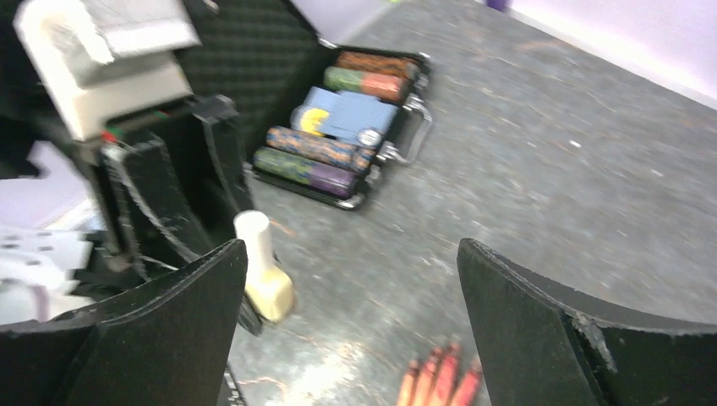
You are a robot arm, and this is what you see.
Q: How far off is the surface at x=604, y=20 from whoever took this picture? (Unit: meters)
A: I'd say 0.542 m.
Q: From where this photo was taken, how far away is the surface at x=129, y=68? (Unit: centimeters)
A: Somewhere near 16.1 cm.
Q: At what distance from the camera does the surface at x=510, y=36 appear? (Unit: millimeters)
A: About 622 mm from the camera.
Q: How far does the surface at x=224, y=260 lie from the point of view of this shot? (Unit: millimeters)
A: It's 121 mm away.
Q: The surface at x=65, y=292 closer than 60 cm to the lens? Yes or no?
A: yes
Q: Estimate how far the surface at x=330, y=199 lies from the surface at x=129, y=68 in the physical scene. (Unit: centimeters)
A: About 37.2 cm.
